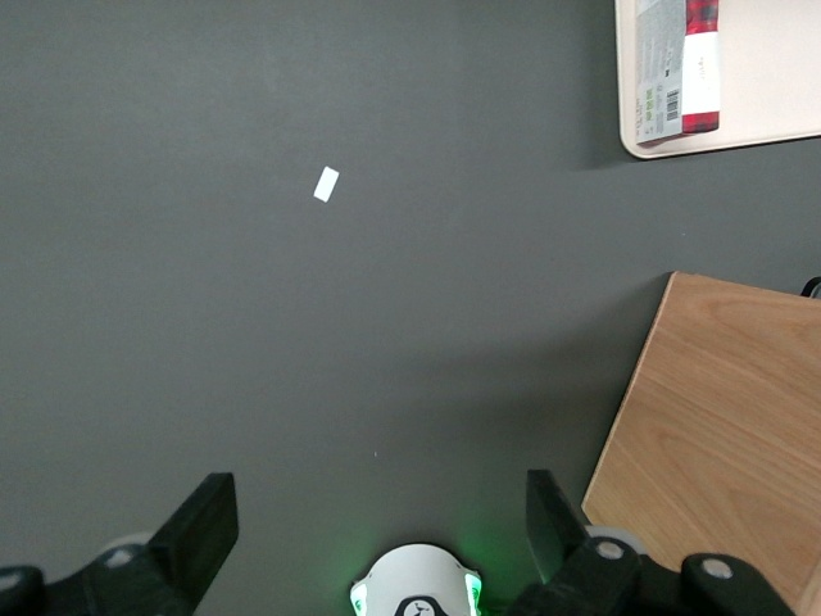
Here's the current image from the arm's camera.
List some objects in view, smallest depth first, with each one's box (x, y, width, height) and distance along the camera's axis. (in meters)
- red and white box: [636, 0, 85, 144], 0.503 m
- beige tray: [616, 0, 205, 159], 0.582 m
- small white paper piece: [314, 167, 26, 36], 0.590 m

